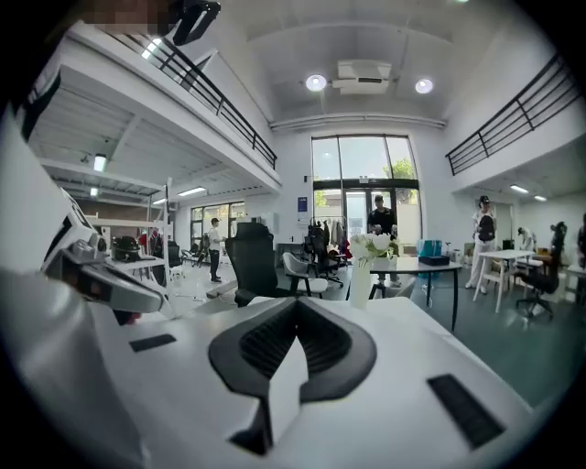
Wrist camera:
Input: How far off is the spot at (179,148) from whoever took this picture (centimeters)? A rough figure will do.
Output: 186 centimeters or so.
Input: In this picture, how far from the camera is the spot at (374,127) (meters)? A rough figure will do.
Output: About 3.35 meters.
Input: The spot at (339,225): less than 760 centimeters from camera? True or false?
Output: True
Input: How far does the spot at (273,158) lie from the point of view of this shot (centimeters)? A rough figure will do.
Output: It's 410 centimeters away.
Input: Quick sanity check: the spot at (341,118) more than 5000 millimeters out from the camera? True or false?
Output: False
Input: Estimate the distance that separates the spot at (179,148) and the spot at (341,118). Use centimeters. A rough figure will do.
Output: 422 centimeters or so.
